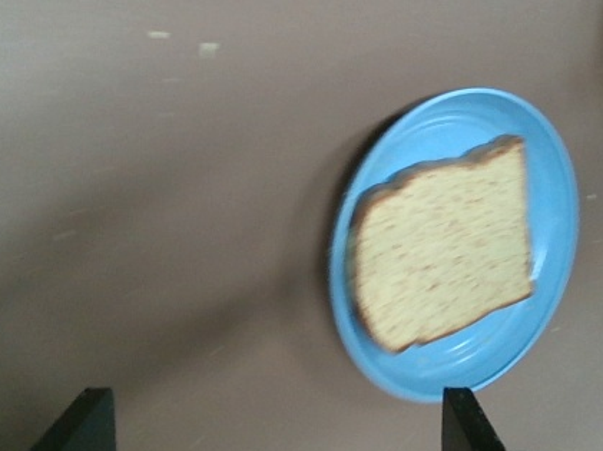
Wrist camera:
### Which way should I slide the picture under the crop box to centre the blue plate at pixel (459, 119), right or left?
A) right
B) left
B) left

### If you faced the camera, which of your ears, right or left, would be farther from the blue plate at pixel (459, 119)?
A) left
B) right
B) right

